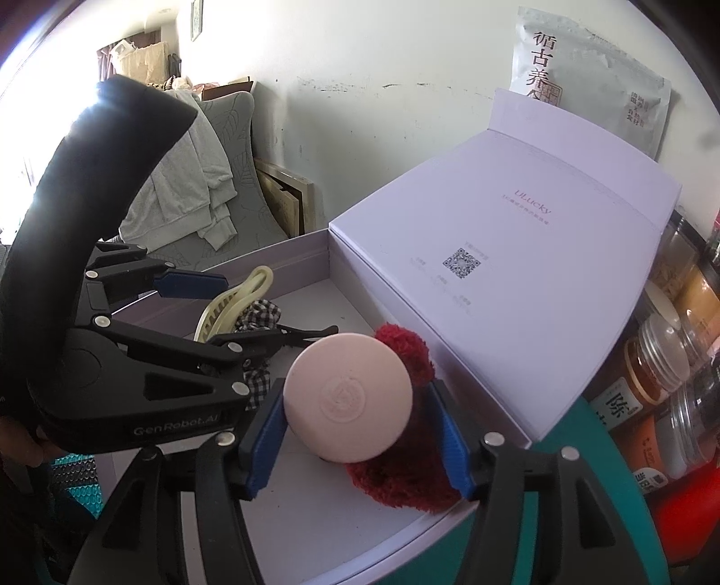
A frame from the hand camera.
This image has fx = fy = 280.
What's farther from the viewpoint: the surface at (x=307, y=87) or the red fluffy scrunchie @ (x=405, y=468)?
The surface at (x=307, y=87).
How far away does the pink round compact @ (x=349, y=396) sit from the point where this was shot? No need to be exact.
10 centimeters.
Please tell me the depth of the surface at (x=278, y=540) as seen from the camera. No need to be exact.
12 centimeters.
